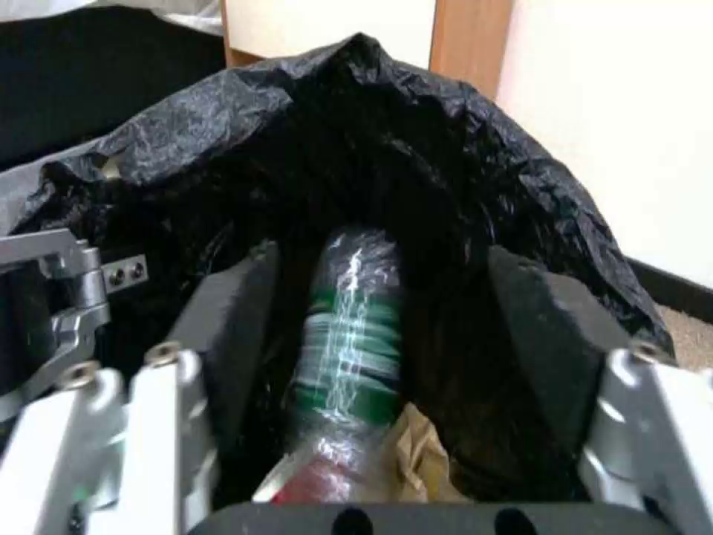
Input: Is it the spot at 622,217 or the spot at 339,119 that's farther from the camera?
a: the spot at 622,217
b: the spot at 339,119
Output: a: the spot at 622,217
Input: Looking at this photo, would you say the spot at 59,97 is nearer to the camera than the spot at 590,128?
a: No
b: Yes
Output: b: Yes
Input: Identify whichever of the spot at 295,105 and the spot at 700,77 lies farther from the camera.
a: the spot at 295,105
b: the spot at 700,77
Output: b: the spot at 700,77
